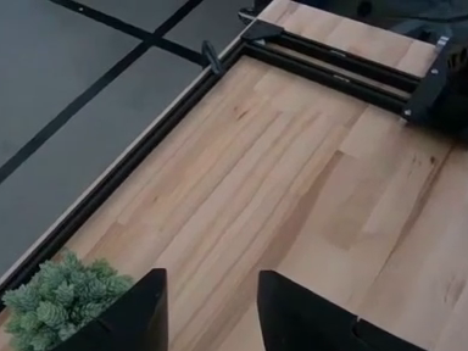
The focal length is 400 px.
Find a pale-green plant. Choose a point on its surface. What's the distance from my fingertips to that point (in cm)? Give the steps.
Where the fingertips would meet: pixel (213, 292), depth ≈ 11.0 cm
Pale-green plant: pixel (59, 299), depth ≈ 40.8 cm
Ahead = object depth − fingertip depth = 40.8 − 11.0 = 29.8 cm
Right of the fingertips ≈ -13.2 cm
Down from the fingertips ≈ 6.0 cm
Distance = √(ahead² + right² + down²) = √(29.8² + (-13.2)² + 6.0²) = 33.1 cm
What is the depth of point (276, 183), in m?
0.620
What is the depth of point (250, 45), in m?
0.770
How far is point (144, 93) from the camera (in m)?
1.972
